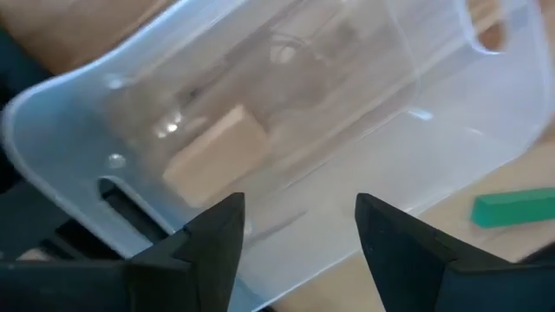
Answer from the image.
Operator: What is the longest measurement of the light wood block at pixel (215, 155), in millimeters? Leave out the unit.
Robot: 65
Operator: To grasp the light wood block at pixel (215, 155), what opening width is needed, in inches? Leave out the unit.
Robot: 1.3
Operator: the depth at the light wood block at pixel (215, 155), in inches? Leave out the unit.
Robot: 6.5
